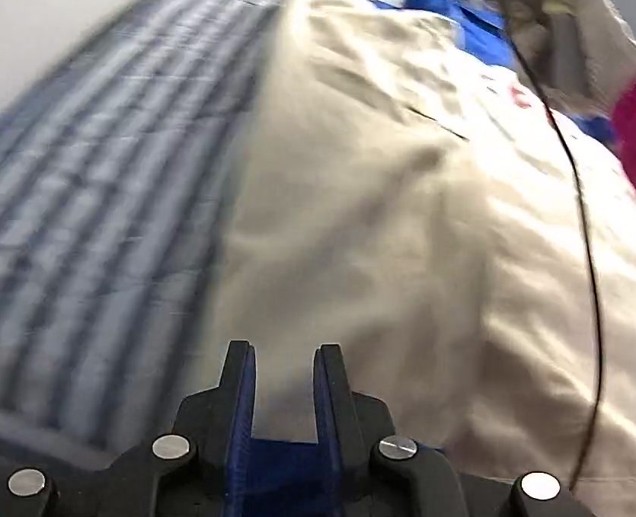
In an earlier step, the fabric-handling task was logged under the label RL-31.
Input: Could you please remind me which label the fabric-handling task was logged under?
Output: The task was logged under the label RL-31.
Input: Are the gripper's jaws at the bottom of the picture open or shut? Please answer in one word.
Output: Open
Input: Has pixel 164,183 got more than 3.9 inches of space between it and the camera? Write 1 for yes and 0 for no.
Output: 1
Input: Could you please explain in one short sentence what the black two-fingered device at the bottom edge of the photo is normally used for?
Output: It is normally used for grasping and holding objects.
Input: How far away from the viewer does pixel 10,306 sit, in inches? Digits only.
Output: 6.4
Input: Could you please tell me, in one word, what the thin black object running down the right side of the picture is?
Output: Cable
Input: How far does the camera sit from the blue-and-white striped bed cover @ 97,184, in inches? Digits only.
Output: 8.4
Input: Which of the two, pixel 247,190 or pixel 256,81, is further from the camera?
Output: pixel 256,81
